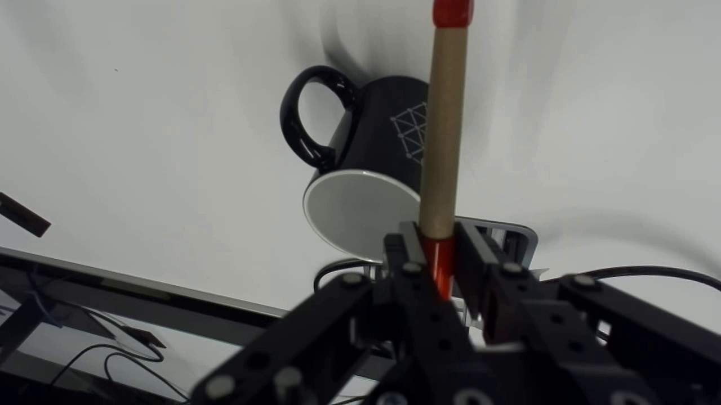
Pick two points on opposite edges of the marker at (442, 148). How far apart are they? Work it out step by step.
Actual size ≈ 1.3 cm
Opposite edges: (424, 147), (460, 150)
Apparent size = √((460 − 424)² + (150 − 147)²) = 36 px
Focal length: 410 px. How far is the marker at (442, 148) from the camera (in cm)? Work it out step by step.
Depth = focal length × actual size / apparent size = 410 × 1.3 / 36 = 14.8 cm
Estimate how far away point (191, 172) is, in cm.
42.1
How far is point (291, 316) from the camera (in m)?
0.10
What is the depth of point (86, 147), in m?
0.44
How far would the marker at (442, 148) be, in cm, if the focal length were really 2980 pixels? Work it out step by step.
Depth = focal length × actual size / apparent size = 2980 × 1.3 / 36 = 107.6 cm
